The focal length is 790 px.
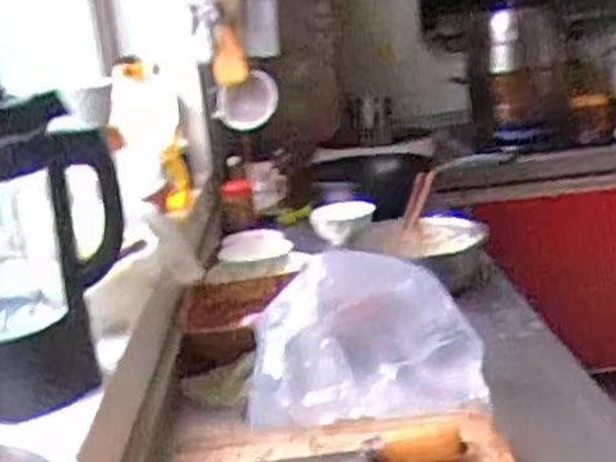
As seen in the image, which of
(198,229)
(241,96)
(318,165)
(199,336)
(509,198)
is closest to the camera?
(199,336)

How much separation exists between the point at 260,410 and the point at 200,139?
0.90 m

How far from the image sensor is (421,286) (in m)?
0.86

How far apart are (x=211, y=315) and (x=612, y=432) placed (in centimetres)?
57.8

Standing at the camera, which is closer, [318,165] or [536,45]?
[318,165]

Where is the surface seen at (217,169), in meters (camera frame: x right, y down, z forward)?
(-0.196, -0.134, 1.698)

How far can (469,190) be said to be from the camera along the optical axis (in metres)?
2.13

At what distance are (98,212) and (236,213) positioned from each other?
93.3cm

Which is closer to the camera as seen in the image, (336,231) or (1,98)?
(1,98)

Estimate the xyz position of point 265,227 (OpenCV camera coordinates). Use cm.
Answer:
(-8.6, -0.7, 161.2)

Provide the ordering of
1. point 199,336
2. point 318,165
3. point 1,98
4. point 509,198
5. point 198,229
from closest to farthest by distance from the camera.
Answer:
1. point 1,98
2. point 199,336
3. point 198,229
4. point 318,165
5. point 509,198

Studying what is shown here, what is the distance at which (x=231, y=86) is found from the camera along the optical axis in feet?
5.45

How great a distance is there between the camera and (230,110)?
1.69 metres

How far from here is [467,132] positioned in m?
2.70

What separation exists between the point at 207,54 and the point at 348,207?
16.84 inches

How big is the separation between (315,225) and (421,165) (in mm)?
623

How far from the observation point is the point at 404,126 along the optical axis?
2661 mm

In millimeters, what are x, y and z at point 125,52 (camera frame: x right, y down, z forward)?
(-395, -385, 1694)

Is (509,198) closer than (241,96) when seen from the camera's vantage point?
No

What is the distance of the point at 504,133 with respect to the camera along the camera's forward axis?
7.838ft

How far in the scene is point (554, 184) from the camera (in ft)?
7.42

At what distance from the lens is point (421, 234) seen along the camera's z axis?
141.6 centimetres

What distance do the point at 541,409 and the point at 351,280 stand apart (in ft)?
1.15
